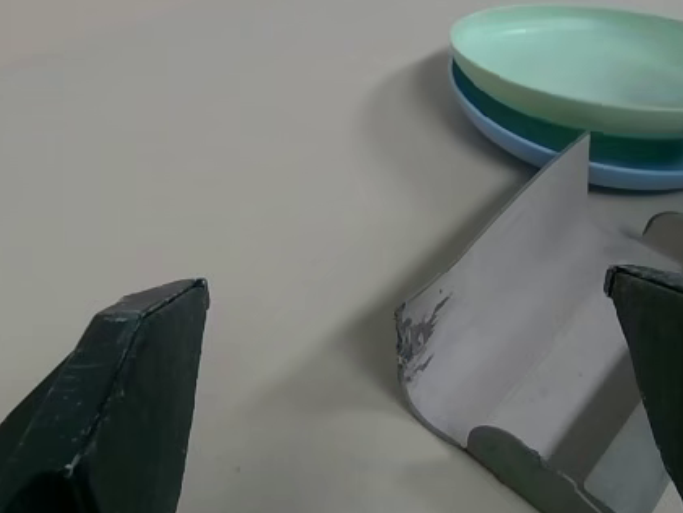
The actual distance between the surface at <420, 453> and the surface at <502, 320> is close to 6.8 cm.
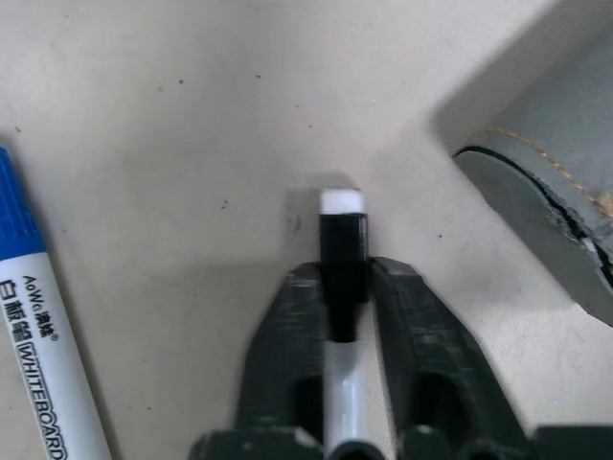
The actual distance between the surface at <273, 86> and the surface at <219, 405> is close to 8.8 cm.
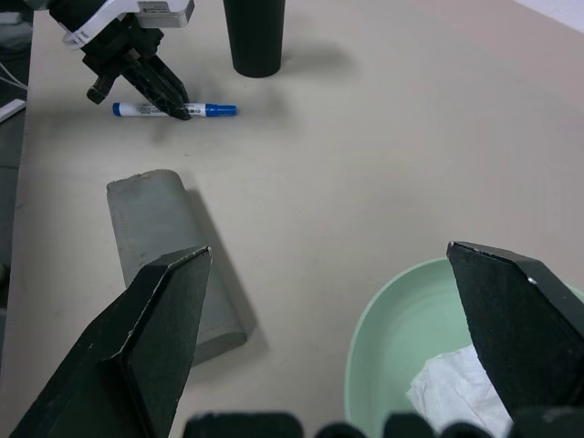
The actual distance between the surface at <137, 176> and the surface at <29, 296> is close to 11.1 cm.
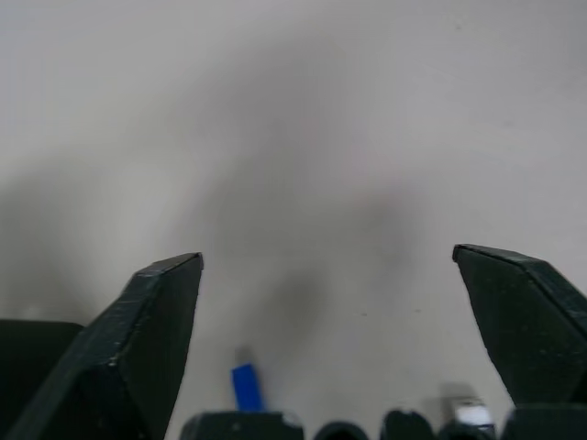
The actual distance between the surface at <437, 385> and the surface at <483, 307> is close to 6.5 cm.
